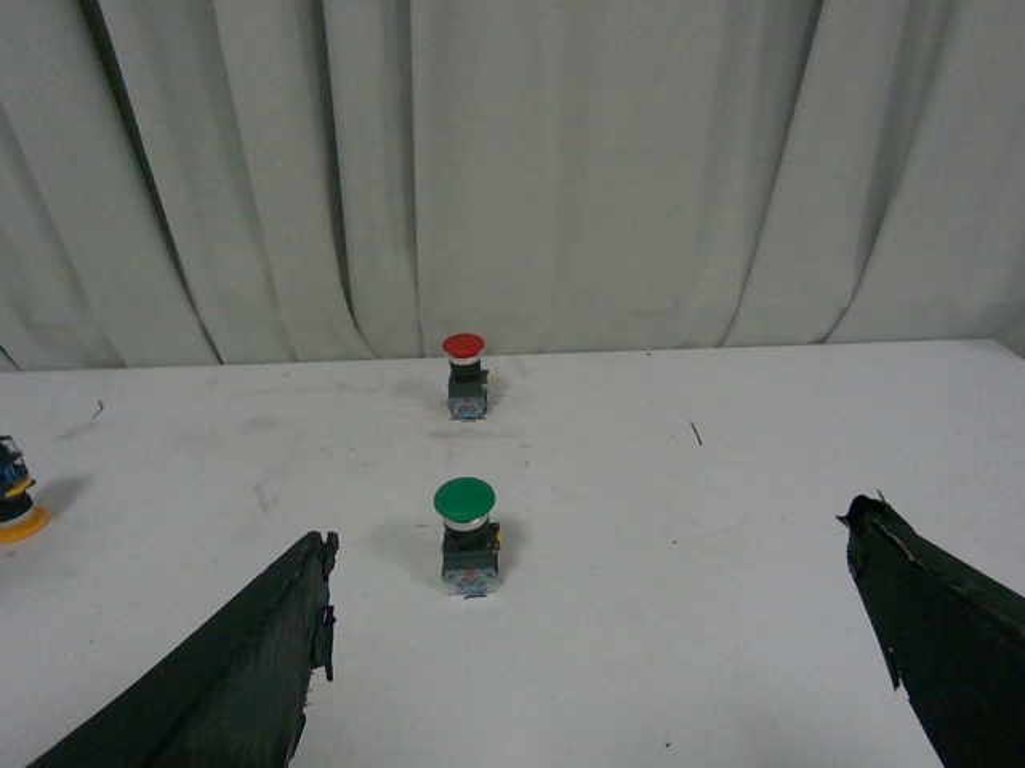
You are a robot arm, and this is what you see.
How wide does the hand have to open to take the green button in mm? Approximately 37 millimetres
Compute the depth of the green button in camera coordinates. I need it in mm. Approximately 398 millimetres
